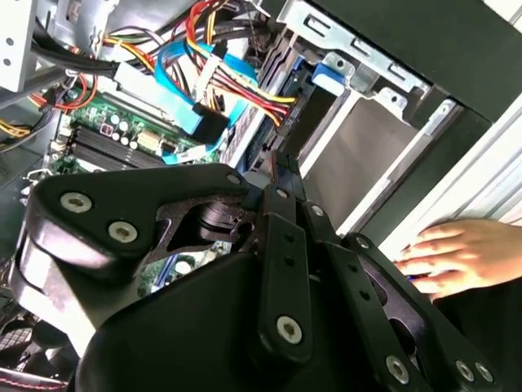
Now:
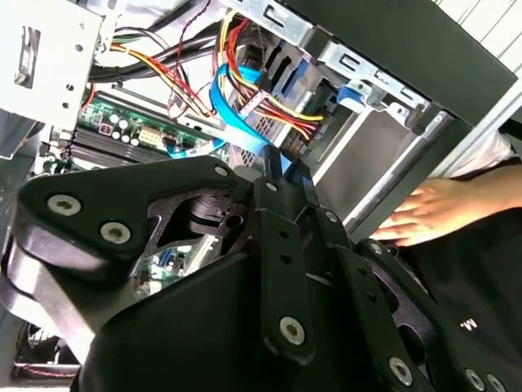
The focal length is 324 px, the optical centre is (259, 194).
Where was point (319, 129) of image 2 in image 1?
[290, 113]
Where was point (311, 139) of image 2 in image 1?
[282, 125]
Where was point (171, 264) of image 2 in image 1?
hidden
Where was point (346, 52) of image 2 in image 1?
[311, 12]
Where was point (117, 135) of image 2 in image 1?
[116, 137]
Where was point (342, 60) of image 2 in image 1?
[308, 22]
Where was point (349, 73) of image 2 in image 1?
[318, 39]
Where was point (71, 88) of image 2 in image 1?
[10, 42]
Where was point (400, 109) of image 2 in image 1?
[395, 96]
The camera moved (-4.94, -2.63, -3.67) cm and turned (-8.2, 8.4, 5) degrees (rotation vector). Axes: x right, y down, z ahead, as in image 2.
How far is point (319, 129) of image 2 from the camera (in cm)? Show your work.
Match in image 1: (290, 113)
Lens distortion: small
With the camera's turn undone = (290, 113) rotated by (8.2, -8.4, -5) degrees = (233, 61)
Disparity in x = 233 - 319 = -86 px
Pixels from centre = 233 - 259 = -26 px
Depth = (focal length * move right - pixels from centre * move ahead) / disparity = (324 * (-4.94) - (-26) * (-3.67)) / (-86) = (-1600.56 - 95.42) / (-86) = -1695.98 / (-86) = 19.7 cm
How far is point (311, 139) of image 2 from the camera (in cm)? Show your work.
Match in image 1: (282, 125)
Lens distortion: small
With the camera's turn undone = (282, 125) rotated by (8.2, -8.4, -5) degrees = (226, 75)
Disparity in x = 226 - 311 = -85 px
Pixels from centre = 226 - 259 = -33 px
Depth = (focal length * move right - pixels from centre * move ahead) / disparity = (324 * (-4.94) - (-33) * (-3.67)) / (-85) = (-1600.56 - 121.11) / (-85) = -1721.67 / (-85) = 20.3 cm
